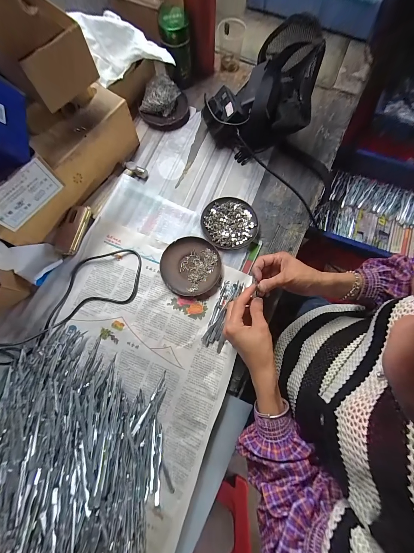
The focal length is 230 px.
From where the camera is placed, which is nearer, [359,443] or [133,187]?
[359,443]

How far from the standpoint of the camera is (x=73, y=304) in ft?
1.411

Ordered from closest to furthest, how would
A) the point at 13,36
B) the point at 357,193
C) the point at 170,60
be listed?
the point at 13,36 < the point at 170,60 < the point at 357,193

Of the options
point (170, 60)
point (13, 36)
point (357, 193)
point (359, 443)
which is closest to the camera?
point (359, 443)

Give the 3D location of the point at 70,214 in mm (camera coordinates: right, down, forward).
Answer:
(-272, -122, 449)

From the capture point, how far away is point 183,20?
0.490m

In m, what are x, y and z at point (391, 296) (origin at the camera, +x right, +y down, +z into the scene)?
(0.306, 0.034, 0.374)

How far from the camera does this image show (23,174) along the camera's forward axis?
318 millimetres

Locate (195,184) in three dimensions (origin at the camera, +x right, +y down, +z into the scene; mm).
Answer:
(-25, -206, 505)

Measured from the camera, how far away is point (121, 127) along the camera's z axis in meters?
0.458

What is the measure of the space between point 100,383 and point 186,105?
0.627 metres

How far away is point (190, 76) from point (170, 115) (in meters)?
0.113

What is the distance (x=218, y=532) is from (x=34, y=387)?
848 mm

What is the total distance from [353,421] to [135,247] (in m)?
0.431

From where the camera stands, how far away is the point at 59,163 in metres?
0.401

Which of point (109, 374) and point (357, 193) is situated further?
point (357, 193)

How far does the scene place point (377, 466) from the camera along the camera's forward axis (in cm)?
19.8

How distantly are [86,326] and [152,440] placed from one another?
22.9 centimetres

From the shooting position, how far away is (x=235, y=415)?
1.266 ft

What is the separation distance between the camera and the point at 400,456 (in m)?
0.187

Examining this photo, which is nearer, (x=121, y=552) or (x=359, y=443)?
(x=359, y=443)

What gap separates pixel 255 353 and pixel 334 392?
0.353ft

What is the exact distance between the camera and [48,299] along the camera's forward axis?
43.6cm
